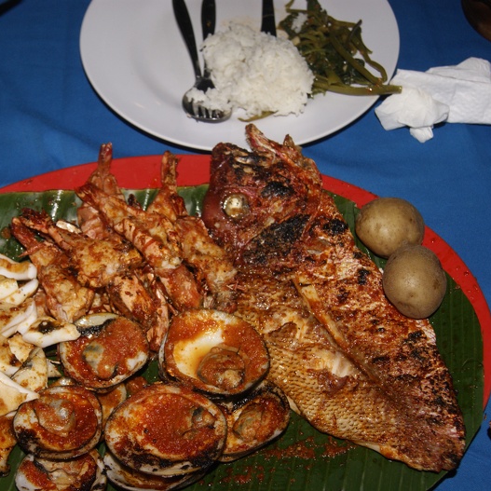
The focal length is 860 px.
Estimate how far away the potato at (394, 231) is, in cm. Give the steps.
Edges: (355, 228), (425, 228)
Physical size ≈ 5.0 cm
Size in the image = 425 - 355 = 70 px
Distance = focal length * physical size / size in the image = 860 * 5.0 / 70 = 61.4 cm
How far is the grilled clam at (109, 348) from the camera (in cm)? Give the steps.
Edges: (62, 365), (147, 339)
Physical size ≈ 5.7 cm
Size in the image = sqrt((147 - 62)^2 + (365 - 339)^2) = 89 px
Distance = focal length * physical size / size in the image = 860 * 5.7 / 89 = 55.1 cm
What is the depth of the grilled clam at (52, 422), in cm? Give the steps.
Edges: (13, 422), (102, 422)
Physical size ≈ 5.5 cm
Size in the image = 102 - 13 = 89 px
Distance = focal length * physical size / size in the image = 860 * 5.5 / 89 = 53.1 cm
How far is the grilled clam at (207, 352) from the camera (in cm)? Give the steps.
Edges: (159, 352), (268, 353)
Physical size ≈ 6.9 cm
Size in the image = sqrt((268 - 159)^2 + (353 - 352)^2) = 109 px
Distance = focal length * physical size / size in the image = 860 * 6.9 / 109 = 54.4 cm
